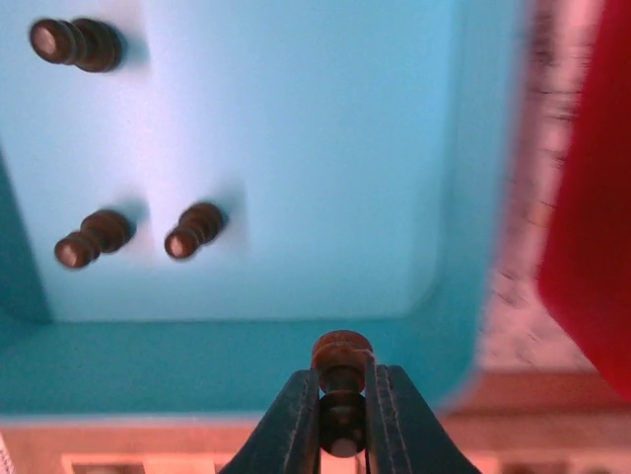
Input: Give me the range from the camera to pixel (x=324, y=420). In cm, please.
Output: Depth: 7.0 centimeters.
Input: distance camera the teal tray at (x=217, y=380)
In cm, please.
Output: Maybe 14.2 centimeters.
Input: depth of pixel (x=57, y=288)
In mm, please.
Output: Pixel (x=57, y=288) sits about 175 millimeters away.
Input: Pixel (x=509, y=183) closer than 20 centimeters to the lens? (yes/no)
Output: yes
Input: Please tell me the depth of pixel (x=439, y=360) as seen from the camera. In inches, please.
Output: Its depth is about 5.3 inches.
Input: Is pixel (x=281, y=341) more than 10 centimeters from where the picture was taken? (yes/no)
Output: yes
